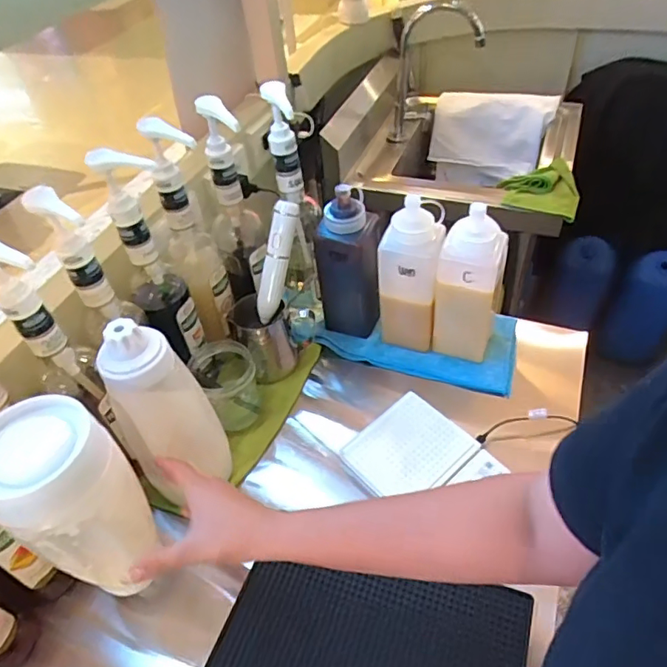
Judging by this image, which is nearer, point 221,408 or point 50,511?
point 50,511

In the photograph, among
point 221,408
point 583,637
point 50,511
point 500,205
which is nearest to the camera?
point 583,637

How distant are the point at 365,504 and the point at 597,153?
51.61 inches

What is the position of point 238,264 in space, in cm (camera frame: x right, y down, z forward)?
(-13.7, -10.0, 77.0)

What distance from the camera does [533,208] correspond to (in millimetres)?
1019

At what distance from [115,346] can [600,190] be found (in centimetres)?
139.3

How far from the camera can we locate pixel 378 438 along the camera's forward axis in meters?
0.67

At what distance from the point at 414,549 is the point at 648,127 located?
1.36m

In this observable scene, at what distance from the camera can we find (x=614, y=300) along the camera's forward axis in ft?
4.92

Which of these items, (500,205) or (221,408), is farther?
(500,205)

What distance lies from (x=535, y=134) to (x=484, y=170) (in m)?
0.15

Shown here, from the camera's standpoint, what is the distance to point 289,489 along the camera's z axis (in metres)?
1.08

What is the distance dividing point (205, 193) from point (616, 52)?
1253mm

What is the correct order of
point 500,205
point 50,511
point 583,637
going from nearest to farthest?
point 583,637, point 50,511, point 500,205

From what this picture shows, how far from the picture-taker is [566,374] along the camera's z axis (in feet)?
6.30

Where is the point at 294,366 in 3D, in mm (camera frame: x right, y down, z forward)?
(-59, 50, 801)

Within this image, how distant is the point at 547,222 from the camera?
40.02 inches

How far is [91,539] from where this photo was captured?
464mm

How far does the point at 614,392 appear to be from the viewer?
1.57m

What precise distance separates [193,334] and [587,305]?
4.019 feet

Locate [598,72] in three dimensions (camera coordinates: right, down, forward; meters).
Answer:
(0.719, -0.707, 1.408)

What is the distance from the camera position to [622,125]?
1344 millimetres

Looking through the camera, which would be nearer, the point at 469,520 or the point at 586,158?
the point at 469,520
